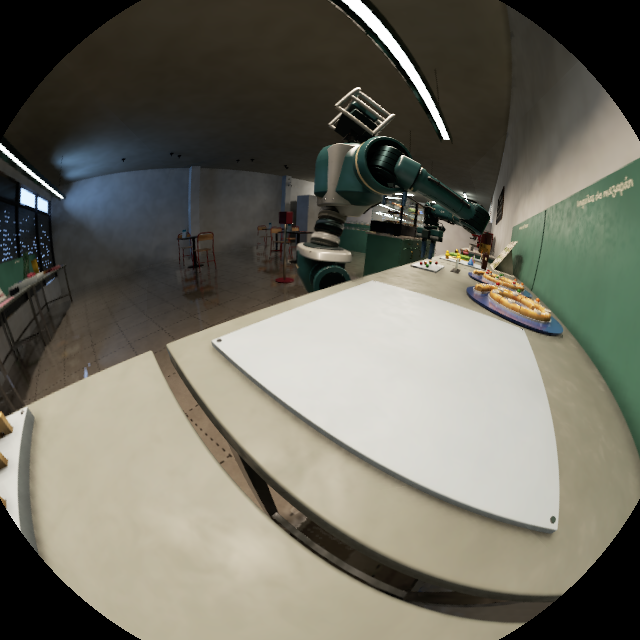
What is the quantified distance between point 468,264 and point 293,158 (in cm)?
621.2

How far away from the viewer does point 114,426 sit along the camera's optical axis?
11.4cm

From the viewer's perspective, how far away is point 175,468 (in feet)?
0.339

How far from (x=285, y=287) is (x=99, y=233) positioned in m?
5.833

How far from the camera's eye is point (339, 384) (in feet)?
0.624

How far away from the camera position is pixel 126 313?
219.6 centimetres

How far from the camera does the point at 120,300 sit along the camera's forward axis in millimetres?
2608

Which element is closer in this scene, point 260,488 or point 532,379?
point 532,379

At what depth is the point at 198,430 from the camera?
3.211 feet

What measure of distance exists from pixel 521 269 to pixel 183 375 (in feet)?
6.029

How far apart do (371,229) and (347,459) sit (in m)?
3.614

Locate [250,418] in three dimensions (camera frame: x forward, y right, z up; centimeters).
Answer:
(15.7, -5.5, -7.8)

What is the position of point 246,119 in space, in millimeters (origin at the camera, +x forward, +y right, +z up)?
(2557, -1274, 3475)

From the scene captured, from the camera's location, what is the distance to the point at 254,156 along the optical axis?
15.858ft

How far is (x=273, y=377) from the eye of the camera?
0.194 metres

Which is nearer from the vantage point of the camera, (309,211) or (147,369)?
(147,369)

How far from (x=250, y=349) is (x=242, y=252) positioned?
23.449ft

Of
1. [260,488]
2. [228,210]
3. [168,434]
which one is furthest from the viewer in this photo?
[228,210]

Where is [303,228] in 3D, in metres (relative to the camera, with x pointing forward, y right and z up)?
(7.791, -0.619, 3.430)

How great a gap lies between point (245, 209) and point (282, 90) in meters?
5.898

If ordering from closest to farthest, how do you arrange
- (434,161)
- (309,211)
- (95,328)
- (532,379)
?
(532,379) → (95,328) → (434,161) → (309,211)

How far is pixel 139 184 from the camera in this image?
3.940m

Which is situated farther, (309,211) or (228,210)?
(309,211)
